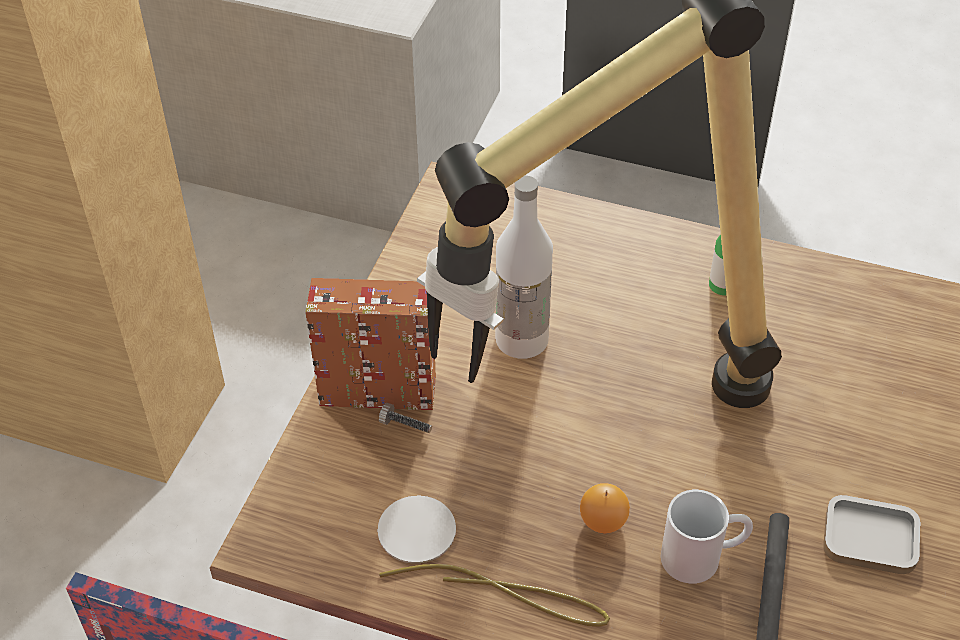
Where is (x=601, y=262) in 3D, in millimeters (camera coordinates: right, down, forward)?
(183, -86, 2105)

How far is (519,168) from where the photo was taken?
146.5 cm

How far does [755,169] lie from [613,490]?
17.51 inches

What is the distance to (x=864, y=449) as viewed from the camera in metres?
1.873

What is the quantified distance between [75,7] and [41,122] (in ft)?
0.591

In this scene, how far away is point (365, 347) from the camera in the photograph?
71.93 inches

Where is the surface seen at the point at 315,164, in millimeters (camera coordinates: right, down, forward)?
(-373, -353, 3178)

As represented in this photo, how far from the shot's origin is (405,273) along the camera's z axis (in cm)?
209.2

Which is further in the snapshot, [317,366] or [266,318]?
[266,318]

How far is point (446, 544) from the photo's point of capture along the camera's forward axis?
1.773 m

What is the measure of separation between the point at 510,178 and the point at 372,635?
1337mm

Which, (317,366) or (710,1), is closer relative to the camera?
(710,1)

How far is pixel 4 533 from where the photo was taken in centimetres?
272.0

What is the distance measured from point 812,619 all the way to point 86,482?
161.8 centimetres

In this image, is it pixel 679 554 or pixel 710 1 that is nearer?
pixel 710 1

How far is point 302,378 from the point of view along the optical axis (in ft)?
9.754

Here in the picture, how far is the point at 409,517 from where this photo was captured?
1800mm

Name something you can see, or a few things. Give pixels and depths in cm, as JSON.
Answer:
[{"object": "bottle", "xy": [524, 277], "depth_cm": 185.6}, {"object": "box", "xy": [370, 343], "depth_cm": 182.0}]
